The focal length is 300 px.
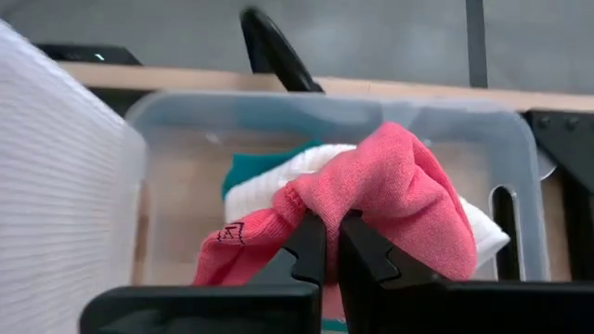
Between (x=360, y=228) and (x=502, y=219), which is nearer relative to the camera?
(x=360, y=228)

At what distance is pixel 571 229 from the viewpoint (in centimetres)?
21.6

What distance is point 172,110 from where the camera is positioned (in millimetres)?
210

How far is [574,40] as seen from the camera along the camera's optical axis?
4.076 ft

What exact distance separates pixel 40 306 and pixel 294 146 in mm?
162

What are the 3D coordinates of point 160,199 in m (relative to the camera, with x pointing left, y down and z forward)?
(0.102, 0.024, 0.214)

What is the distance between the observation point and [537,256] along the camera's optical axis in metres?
0.204

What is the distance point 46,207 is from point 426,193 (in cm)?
14.9

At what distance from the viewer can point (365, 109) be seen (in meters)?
0.204

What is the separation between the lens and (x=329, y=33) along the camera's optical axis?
1.179m

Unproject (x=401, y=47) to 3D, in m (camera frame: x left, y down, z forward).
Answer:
(-0.390, -0.472, 1.193)

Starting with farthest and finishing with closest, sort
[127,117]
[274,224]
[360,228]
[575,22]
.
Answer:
[575,22]
[127,117]
[274,224]
[360,228]

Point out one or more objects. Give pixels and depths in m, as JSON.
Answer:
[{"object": "pink cloth", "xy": [380, 189], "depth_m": 0.104}]

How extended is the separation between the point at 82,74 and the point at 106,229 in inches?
5.19

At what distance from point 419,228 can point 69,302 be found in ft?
0.524

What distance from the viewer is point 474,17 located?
48.56 inches

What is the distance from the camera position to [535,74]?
1210 mm

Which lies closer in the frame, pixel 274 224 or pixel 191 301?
pixel 191 301
